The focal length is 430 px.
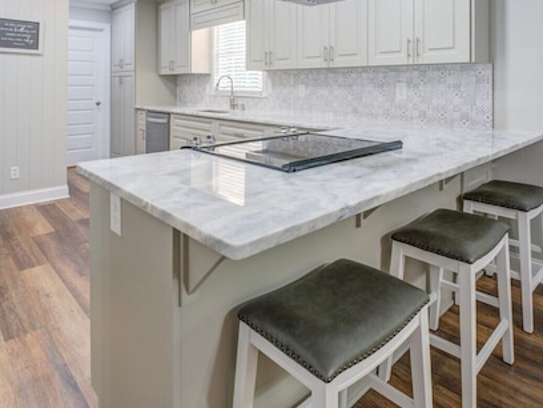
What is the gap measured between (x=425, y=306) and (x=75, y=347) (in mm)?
1660

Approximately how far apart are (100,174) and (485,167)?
2.34 meters

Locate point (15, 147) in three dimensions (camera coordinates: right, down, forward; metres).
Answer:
(-2.64, -0.59, 4.40)

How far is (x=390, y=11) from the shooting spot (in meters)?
2.98

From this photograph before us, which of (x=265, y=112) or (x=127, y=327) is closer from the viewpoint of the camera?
(x=127, y=327)

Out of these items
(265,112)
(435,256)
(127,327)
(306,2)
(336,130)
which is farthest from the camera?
(265,112)

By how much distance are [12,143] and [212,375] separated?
13.8 feet

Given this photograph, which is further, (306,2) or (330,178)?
(306,2)

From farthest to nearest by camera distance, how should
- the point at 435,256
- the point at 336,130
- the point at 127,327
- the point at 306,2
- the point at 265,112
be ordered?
the point at 265,112 → the point at 336,130 → the point at 306,2 → the point at 435,256 → the point at 127,327

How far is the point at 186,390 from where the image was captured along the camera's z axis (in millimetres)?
1116

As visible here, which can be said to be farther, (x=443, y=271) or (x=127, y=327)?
(x=443, y=271)

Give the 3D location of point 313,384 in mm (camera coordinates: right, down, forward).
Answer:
(95, 409, 998)

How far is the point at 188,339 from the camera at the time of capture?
1099 mm

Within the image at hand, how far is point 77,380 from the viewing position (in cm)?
185

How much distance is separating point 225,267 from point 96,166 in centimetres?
62

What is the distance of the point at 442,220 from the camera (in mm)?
1847

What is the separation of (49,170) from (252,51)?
253 cm

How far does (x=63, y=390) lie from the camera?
1786 mm

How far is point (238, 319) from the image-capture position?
1166 mm

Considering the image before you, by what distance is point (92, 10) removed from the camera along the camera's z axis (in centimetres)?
613

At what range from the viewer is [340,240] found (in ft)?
5.03

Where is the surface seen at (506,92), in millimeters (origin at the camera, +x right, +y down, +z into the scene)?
(1515, -720, 2802)

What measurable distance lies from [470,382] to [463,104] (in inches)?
79.3
